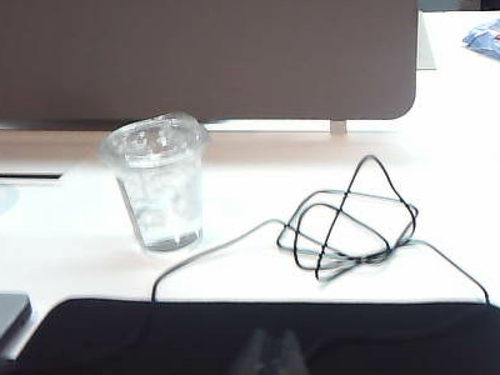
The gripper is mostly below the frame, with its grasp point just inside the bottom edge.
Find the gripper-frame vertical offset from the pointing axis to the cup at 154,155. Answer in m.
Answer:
down 0.185m
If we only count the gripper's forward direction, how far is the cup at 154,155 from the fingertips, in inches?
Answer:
13.3in
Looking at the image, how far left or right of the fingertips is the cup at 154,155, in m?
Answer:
left 0.147m
